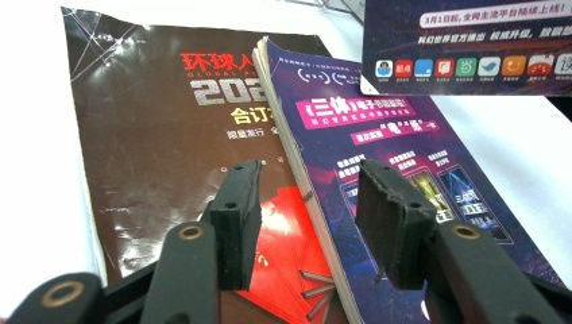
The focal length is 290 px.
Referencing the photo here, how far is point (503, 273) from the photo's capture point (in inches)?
2.11

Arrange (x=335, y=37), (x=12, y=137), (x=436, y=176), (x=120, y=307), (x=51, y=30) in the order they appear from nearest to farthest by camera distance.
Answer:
(x=120, y=307)
(x=12, y=137)
(x=51, y=30)
(x=436, y=176)
(x=335, y=37)

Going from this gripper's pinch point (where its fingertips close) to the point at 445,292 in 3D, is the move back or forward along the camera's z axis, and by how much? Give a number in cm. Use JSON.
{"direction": "back", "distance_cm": 4.9}

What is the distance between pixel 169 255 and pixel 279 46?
0.23 meters

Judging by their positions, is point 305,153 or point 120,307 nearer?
point 120,307

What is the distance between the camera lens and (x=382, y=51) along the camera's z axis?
9.34 inches

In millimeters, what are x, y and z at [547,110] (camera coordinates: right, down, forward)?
(382, -76, 425)

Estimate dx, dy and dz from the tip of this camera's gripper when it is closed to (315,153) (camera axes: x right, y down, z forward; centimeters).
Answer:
(0.9, -1.3, 7.6)

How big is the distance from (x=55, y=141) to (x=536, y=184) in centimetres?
40.2

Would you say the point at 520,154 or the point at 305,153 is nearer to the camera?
the point at 305,153

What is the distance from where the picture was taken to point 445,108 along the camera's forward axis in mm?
313

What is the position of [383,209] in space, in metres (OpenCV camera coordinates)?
(0.028, 0.013, 0.083)

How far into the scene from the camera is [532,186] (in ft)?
0.95

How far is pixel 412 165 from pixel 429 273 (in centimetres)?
16.5

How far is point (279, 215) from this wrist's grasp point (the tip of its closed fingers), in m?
0.06

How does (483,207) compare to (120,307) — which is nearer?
(120,307)

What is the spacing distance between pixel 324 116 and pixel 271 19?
0.13m

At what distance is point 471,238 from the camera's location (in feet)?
0.21

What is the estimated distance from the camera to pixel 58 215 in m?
0.13

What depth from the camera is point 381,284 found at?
15.6 centimetres

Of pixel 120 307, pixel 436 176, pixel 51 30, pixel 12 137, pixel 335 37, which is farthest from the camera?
pixel 335 37

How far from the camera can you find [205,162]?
168 millimetres

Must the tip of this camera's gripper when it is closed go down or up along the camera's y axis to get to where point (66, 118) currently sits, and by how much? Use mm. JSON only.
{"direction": "up", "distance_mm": 31}

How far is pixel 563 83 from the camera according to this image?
198 mm

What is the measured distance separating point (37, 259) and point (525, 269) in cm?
28.7

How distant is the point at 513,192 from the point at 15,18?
1.336 ft

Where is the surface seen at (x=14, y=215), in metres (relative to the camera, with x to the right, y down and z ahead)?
(-0.117, 0.023, 0.125)
